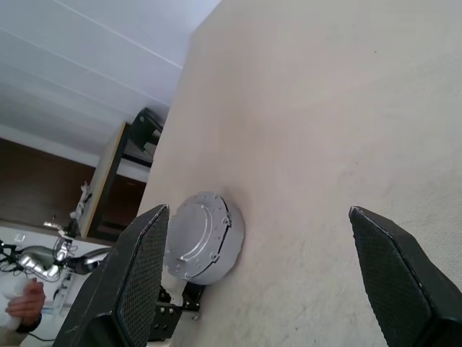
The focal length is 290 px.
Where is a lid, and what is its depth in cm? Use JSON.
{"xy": [199, 228], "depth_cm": 29.5}
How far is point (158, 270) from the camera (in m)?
0.089
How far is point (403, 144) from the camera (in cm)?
18.6
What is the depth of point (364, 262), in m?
0.092
